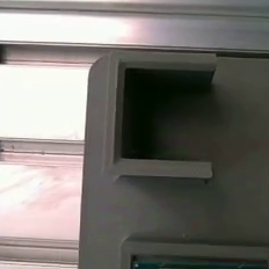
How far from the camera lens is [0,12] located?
7.76 inches

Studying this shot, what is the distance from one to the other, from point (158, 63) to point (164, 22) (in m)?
0.05

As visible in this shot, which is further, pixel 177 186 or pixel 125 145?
pixel 177 186

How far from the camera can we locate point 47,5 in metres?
0.20

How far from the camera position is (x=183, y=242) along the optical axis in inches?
6.61

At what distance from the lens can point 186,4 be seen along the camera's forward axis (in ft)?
0.62

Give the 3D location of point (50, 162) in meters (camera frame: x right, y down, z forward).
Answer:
(-0.034, 0.012, 0.190)

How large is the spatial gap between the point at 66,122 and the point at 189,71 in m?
0.07

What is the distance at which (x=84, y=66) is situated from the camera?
192 mm

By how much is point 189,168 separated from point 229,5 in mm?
84

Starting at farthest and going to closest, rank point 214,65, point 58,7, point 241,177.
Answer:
point 58,7 → point 241,177 → point 214,65

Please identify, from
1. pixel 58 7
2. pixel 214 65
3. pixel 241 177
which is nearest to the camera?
pixel 214 65

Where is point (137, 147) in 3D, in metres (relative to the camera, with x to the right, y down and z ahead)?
(0.001, 0.005, 0.173)

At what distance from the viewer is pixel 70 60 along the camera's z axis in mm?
195

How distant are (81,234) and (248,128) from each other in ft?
0.25

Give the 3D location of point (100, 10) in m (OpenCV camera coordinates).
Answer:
(-0.014, -0.051, 0.194)

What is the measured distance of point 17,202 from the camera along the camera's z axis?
18.9cm

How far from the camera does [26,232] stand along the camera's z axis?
7.40 inches

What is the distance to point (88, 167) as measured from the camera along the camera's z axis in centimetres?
18.1

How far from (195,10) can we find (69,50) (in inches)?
2.16

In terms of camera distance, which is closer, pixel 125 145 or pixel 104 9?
pixel 125 145

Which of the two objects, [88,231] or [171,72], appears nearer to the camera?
[171,72]
